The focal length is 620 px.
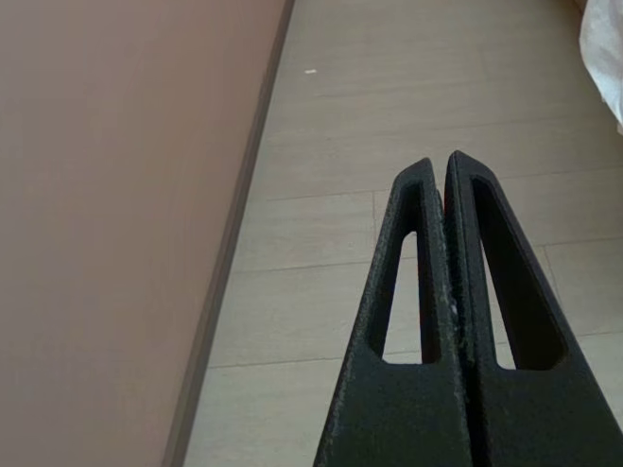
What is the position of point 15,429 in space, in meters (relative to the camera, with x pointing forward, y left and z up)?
(0.573, 0.254, -0.171)

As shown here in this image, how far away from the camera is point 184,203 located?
98.4cm

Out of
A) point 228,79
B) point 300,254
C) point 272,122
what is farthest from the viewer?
point 272,122

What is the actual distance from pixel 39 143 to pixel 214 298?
18.88 inches

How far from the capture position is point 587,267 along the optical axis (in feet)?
3.183

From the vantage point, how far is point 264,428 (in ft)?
2.923

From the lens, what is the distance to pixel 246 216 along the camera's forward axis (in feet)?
4.077

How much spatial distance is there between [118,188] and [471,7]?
1.368 metres

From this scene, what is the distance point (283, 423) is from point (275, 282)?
0.913 feet

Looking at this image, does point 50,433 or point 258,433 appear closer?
point 50,433

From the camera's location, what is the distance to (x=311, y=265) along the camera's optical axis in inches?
43.63

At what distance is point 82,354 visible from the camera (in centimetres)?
68.3

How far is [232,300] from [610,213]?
0.694 meters

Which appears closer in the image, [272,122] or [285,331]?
[285,331]

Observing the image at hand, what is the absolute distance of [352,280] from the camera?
3.471ft

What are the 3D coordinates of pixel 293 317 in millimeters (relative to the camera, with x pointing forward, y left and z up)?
(1029, 23, -138)

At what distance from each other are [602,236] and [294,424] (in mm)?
606

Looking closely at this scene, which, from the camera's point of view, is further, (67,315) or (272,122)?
(272,122)

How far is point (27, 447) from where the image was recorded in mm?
584

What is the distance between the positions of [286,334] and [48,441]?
44.6cm

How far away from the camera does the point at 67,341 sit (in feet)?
2.160

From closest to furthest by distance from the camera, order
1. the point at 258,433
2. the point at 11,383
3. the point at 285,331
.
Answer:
the point at 11,383 → the point at 258,433 → the point at 285,331

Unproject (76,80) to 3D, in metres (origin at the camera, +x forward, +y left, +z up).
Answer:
(0.709, 0.259, 0.172)
